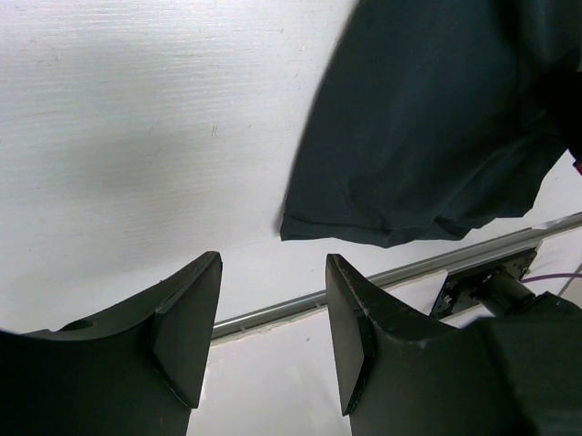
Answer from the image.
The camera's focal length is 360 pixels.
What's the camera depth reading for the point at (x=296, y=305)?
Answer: About 40.4 centimetres.
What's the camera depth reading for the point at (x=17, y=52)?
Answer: About 17.9 centimetres.
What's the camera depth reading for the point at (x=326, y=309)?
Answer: About 42.5 centimetres.
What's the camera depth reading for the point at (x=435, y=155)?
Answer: About 31.2 centimetres.
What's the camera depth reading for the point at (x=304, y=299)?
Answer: About 40.4 centimetres.
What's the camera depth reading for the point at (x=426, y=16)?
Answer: About 23.8 centimetres.
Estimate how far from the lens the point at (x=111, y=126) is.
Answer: About 21.7 centimetres.
